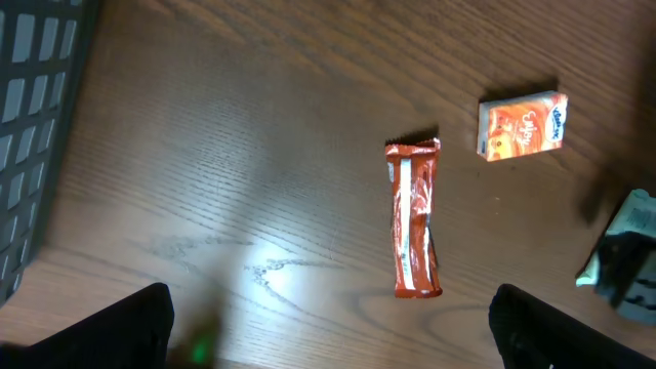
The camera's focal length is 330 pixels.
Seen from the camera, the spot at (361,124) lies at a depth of 315 mm.
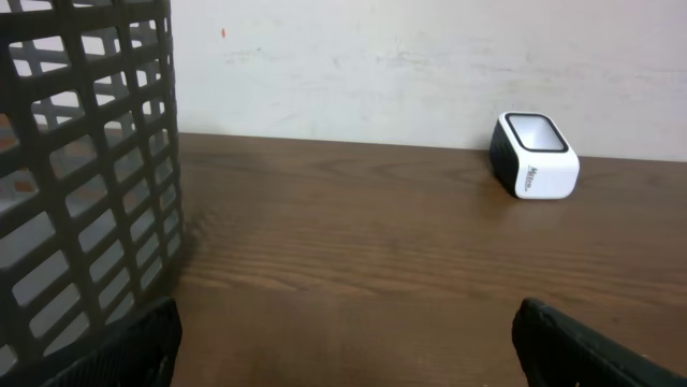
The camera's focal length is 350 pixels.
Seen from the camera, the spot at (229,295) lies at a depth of 313 mm.
